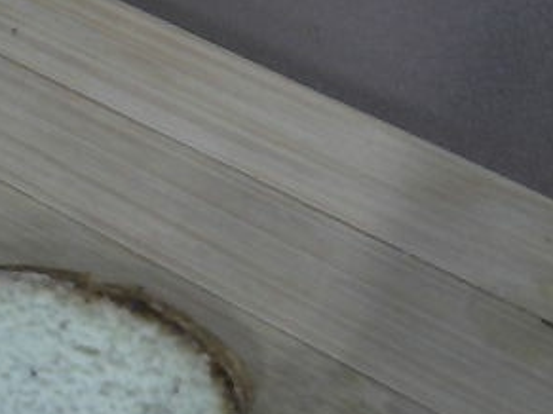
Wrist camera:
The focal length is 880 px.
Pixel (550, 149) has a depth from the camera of 174 millimetres.
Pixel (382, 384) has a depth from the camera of 159 millimetres.
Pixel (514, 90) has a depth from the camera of 176 millimetres.
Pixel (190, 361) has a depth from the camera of 155 millimetres.
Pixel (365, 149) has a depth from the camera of 163 millimetres.
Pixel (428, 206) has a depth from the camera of 161 millimetres.
